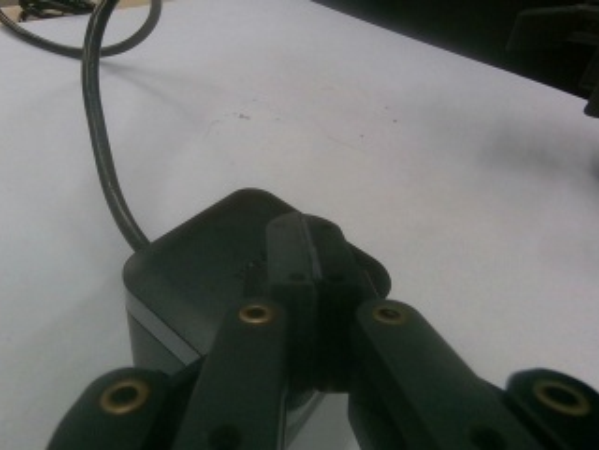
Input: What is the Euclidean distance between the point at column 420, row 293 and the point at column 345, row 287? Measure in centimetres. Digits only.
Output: 13.7
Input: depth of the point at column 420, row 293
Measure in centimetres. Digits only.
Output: 20.4
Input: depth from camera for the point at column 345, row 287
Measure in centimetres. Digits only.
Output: 7.8
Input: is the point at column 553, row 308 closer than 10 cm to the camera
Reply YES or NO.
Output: NO.
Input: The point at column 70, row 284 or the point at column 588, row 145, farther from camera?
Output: point at column 588, row 145
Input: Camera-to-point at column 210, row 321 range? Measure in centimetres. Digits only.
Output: 9.6
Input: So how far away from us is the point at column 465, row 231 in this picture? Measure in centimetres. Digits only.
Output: 24.8
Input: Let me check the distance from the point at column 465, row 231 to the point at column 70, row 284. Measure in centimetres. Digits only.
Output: 21.2
